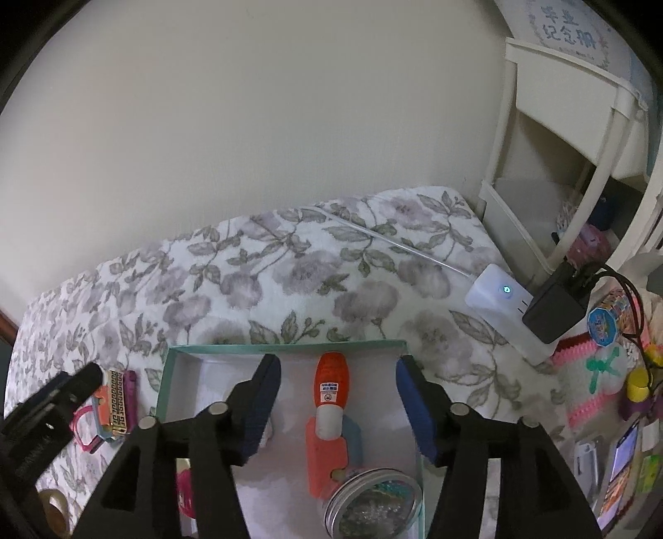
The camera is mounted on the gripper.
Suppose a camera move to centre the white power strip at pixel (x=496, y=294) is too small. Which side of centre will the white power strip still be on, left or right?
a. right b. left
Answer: a
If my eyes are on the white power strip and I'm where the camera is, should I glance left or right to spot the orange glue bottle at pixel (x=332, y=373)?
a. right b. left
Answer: b
